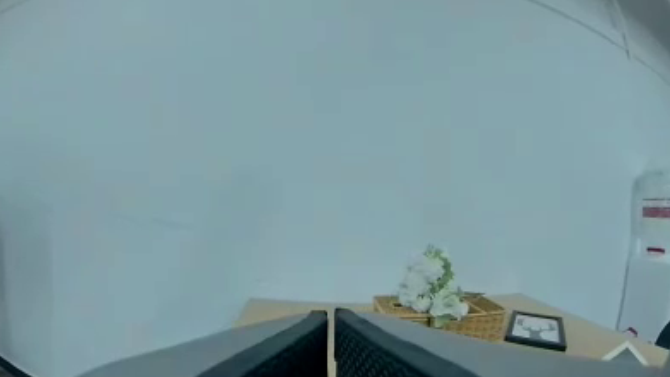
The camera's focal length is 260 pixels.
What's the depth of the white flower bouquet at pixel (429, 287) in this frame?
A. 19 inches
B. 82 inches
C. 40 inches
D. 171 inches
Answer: A
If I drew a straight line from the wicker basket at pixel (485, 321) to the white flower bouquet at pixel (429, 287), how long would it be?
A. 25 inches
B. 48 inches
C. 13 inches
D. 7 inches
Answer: D
